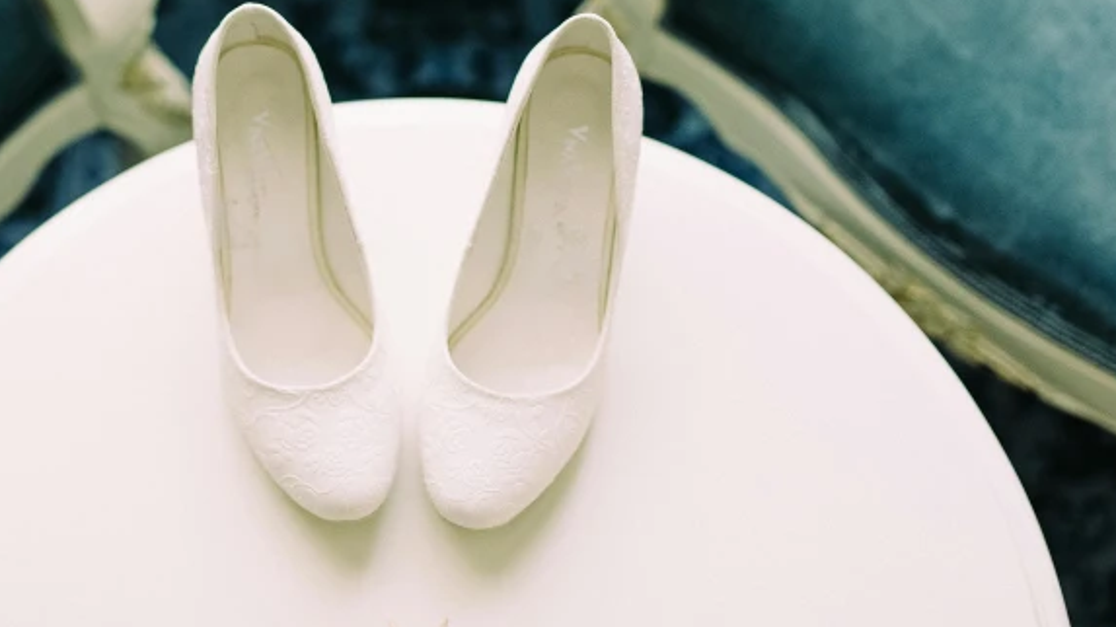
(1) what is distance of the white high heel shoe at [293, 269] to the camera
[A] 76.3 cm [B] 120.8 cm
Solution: A
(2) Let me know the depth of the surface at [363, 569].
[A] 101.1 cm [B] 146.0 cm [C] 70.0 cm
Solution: C
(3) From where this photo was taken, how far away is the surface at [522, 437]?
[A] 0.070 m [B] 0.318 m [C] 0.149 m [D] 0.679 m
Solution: D
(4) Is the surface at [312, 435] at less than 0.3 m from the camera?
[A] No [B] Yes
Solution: A
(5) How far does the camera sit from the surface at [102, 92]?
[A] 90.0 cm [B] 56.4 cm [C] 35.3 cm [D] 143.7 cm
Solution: A
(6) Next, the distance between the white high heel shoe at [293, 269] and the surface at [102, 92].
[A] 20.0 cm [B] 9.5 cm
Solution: A
